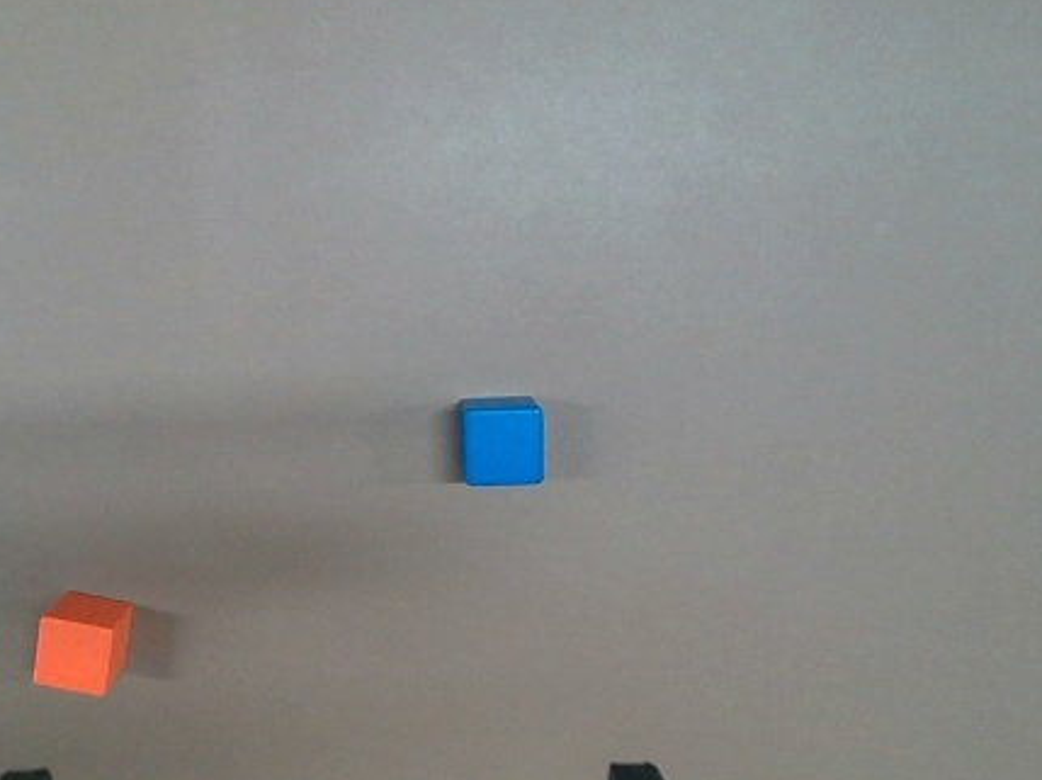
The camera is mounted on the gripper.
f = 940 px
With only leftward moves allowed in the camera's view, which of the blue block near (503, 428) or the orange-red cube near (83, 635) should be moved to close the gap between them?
the blue block

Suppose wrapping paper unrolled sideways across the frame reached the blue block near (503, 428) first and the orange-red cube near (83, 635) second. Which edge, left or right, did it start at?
right

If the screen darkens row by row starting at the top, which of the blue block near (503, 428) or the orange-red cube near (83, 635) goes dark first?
the blue block

